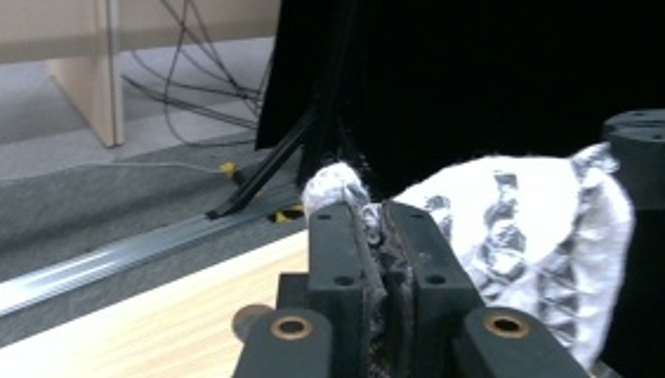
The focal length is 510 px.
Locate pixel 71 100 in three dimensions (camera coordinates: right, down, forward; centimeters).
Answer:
(-91.2, -30.8, 178.3)

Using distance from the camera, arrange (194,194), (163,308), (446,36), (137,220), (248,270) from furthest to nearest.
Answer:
1. (194,194)
2. (137,220)
3. (446,36)
4. (248,270)
5. (163,308)

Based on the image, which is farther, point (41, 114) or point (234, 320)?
point (41, 114)

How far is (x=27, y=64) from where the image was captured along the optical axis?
1.911m

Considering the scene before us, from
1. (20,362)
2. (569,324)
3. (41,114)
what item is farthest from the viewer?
(41,114)

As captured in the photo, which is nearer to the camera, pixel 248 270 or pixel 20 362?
pixel 20 362

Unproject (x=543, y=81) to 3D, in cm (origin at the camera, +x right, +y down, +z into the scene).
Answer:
(41.9, -21.3, 103.0)

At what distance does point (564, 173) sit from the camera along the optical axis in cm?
15.8

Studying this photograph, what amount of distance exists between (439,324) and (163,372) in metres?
0.387

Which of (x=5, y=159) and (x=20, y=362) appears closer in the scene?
(x=20, y=362)

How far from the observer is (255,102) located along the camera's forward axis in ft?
6.551

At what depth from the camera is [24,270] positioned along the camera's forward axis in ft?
3.920

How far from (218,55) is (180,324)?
1.801 meters

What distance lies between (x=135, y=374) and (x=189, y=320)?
0.221ft

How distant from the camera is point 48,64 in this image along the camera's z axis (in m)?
1.878

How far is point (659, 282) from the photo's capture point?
0.920 meters

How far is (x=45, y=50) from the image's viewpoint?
4.430 feet

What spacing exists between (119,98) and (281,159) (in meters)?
0.542

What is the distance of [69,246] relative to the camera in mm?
1278

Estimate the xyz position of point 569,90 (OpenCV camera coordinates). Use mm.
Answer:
(454, -187, 992)

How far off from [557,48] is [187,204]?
1043mm

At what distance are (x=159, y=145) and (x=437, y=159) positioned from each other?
92.7 centimetres

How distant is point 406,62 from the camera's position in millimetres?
1300
